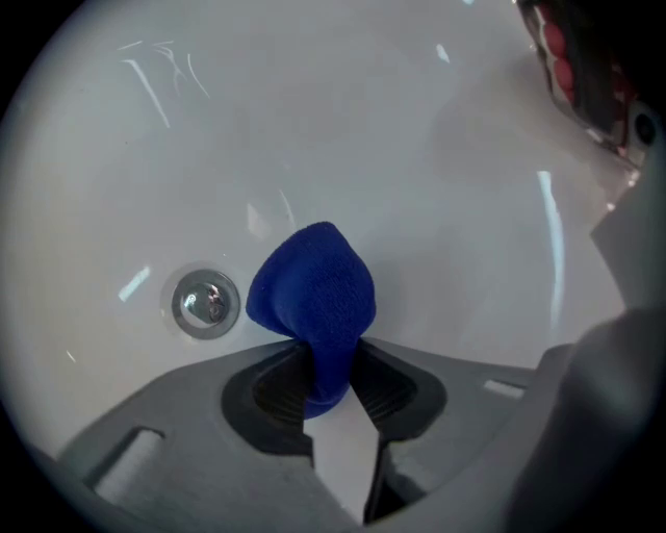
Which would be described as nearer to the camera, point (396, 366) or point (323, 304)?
point (396, 366)

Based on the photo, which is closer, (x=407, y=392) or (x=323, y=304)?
(x=407, y=392)

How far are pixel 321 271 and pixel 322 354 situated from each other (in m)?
0.046

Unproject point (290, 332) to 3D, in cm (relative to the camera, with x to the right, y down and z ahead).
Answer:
(-2.5, 4.2, 9.1)

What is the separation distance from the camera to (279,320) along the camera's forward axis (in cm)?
9.1

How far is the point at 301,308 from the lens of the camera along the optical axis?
0.257 feet

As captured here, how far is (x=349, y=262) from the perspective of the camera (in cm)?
7.9

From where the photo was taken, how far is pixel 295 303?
8.0 centimetres

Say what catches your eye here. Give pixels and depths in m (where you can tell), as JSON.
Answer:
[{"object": "drain", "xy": [205, 303]}, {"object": "bunched blue cloth", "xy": [318, 292], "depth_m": 0.076}]

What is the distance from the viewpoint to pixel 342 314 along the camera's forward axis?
0.253ft

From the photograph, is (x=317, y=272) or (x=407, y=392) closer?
(x=407, y=392)

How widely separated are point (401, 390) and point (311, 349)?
1.96 inches

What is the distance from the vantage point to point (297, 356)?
7.1 centimetres

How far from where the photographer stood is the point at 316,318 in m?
0.077

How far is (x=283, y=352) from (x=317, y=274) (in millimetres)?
41

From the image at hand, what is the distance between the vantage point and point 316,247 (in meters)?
0.077

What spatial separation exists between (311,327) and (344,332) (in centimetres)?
1.8

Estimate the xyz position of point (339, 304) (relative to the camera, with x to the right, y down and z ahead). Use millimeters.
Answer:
(4, 20, 76)
